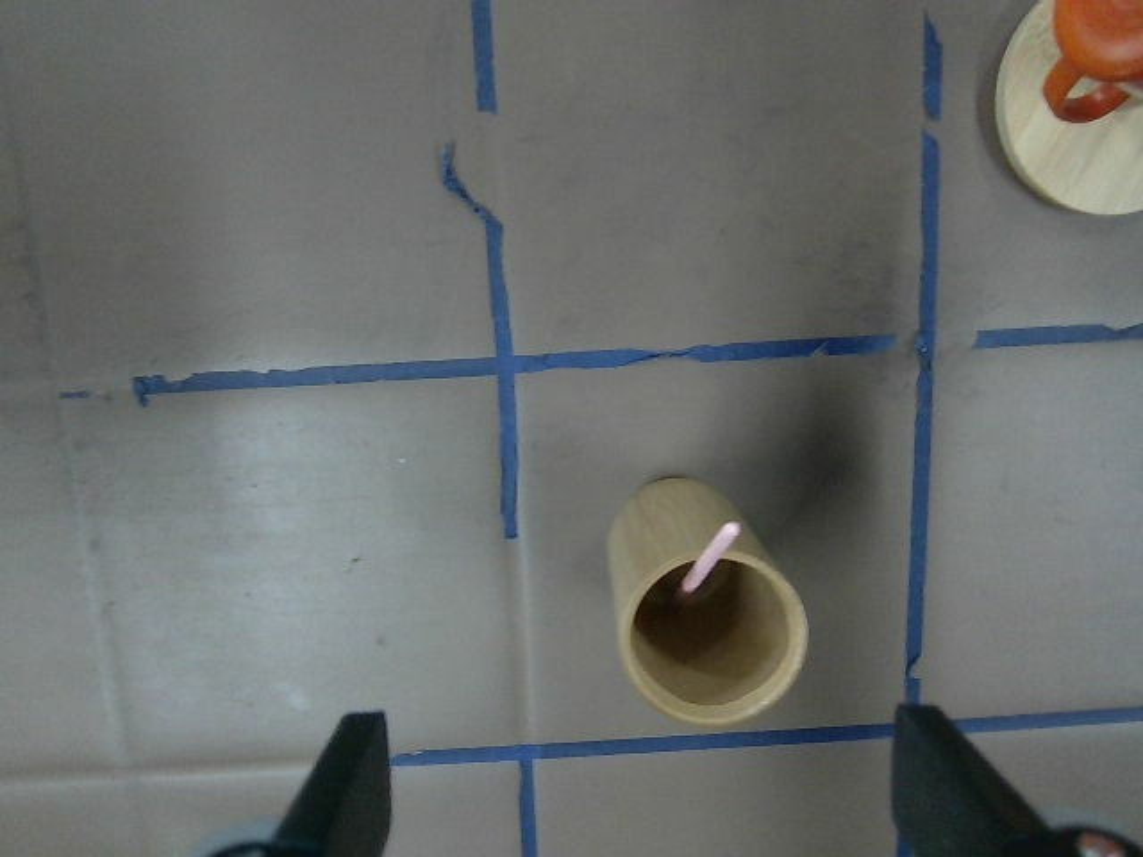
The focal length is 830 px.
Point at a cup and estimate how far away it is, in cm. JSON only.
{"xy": [711, 656], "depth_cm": 41.8}
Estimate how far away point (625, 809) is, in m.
0.514
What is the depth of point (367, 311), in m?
0.453
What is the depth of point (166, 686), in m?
0.494
